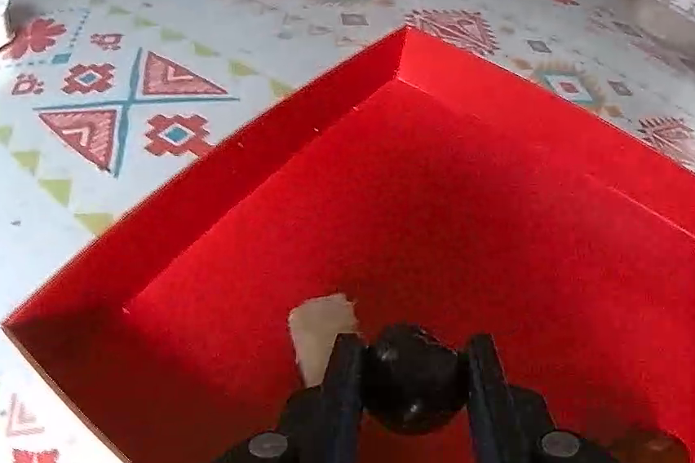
Q: Does sliding the dark round fruit seen at (414, 380) across to the red tray seen at (427, 185) bring it closer to the camera or take it farther from the camera?
Options: closer | farther
A: farther
Q: Does the dark round fruit seen at (414, 380) measure narrower than 0.05 m?
Options: Yes | No
A: Yes
Q: In image coordinates, must the dark round fruit seen at (414, 380) move up or down to reach the red tray seen at (427, 185)?
Options: down | up
A: up
